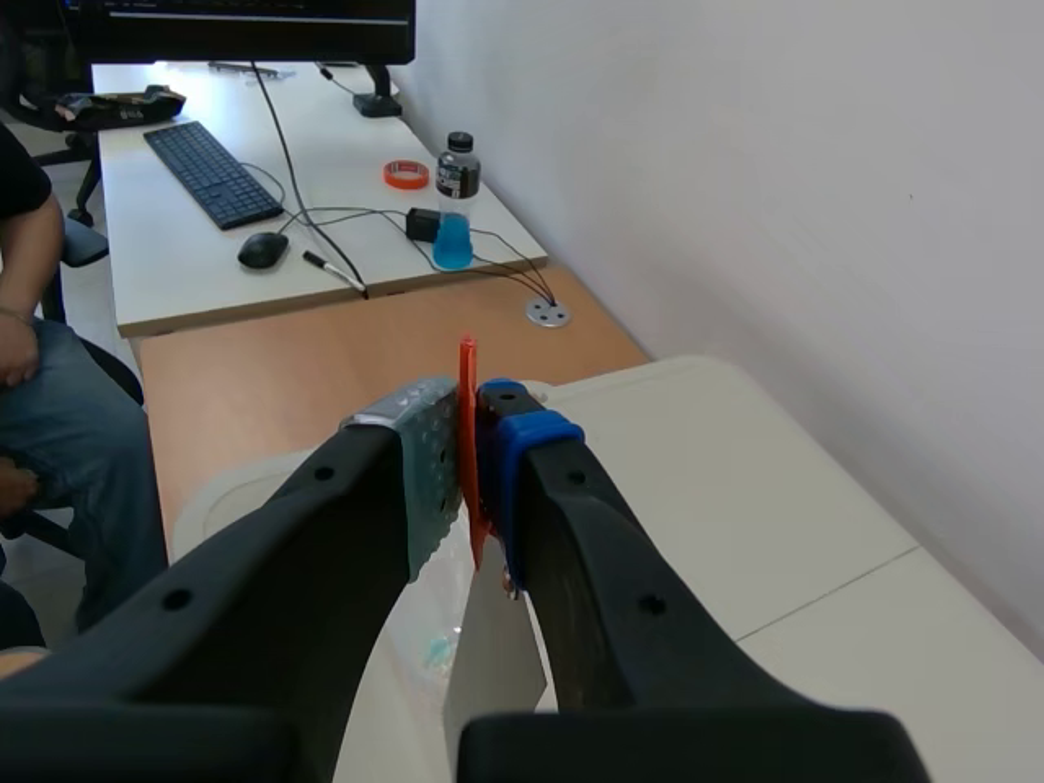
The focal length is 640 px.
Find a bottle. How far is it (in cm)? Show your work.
Pixel: (459, 178)
Edge pixels: (456, 268), (459, 133)
Apparent size = sqrt((459 - 456)^2 + (268 - 133)^2) = 135 px
Physical size: about 22.7 cm
Depth = focal length * physical size / apparent size = 640 * 22.7 / 135 = 107.6 cm
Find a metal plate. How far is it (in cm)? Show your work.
Pixel: (548, 317)
Edge pixels: (525, 309), (570, 318)
Apparent size = sqrt((570 - 525)^2 + (318 - 309)^2) = 46 px
Physical size: about 7.6 cm
Depth = focal length * physical size / apparent size = 640 * 7.6 / 46 = 105.7 cm
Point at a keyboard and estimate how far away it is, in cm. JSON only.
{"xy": [204, 167], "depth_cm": 121.9}
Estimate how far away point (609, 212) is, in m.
1.026
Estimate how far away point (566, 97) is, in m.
1.050
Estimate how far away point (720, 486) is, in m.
0.555
